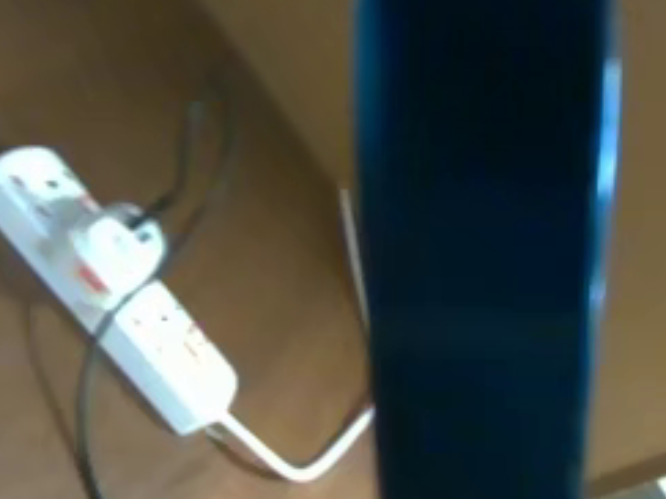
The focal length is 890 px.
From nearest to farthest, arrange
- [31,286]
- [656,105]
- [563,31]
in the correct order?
[563,31], [31,286], [656,105]

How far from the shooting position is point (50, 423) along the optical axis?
549 millimetres

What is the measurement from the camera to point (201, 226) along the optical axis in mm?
756

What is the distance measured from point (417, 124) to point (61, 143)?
66.3 centimetres

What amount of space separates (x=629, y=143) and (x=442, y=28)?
82.2 centimetres

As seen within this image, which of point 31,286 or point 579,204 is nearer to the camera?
point 579,204

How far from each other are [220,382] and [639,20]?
0.480 metres

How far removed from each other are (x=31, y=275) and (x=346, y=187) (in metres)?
0.434

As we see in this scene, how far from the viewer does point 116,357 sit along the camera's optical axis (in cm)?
60.5

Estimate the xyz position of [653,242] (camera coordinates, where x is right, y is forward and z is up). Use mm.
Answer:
(314, 841, 9)

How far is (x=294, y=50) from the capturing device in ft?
3.070

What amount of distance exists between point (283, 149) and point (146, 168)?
0.701ft

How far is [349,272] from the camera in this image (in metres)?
0.909

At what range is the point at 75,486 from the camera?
53.9cm

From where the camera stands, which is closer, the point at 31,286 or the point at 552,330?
the point at 552,330

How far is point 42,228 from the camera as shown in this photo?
0.590 meters

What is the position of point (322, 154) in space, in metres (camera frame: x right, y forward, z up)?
(-0.007, 0.966, 0.097)

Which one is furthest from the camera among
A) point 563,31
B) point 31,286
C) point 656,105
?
point 656,105

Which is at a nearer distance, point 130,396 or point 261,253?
point 130,396

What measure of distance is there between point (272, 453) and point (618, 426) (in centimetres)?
43.6

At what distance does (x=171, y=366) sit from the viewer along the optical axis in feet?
1.991

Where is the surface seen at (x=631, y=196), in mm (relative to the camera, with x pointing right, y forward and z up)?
(288, 834, 53)

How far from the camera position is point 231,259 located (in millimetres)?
767
